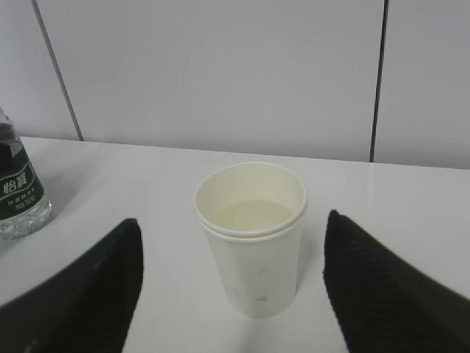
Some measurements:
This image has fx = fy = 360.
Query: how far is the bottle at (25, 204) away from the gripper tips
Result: About 30.6 centimeters.
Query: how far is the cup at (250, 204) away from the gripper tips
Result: About 15.5 centimeters.
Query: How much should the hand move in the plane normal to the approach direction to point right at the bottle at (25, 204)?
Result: Left: 19.6 centimeters, down: 10.7 centimeters.
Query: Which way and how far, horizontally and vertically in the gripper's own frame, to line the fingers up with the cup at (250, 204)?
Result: Right: 1.6 centimeters, down: 6.9 centimeters.
